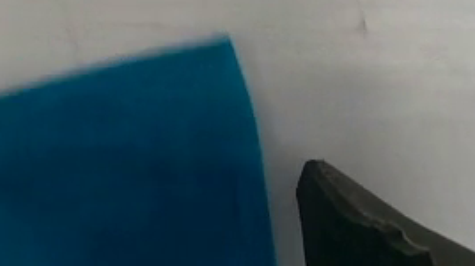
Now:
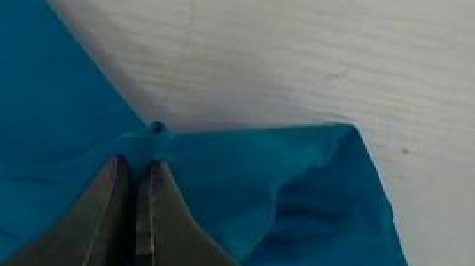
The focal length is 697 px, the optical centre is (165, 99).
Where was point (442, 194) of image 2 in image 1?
out of view
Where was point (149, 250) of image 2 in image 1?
on the gripper
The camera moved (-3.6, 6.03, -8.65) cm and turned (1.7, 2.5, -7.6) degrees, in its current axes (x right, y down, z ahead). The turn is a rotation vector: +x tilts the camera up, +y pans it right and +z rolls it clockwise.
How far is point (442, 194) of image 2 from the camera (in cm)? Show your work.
In image 1: out of view, so can't triangulate
Depth by eye ~ 23.8 cm
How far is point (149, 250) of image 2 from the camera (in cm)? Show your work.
In image 1: it moves with the camera, so can't triangulate
Depth by eye ~ 9.4 cm
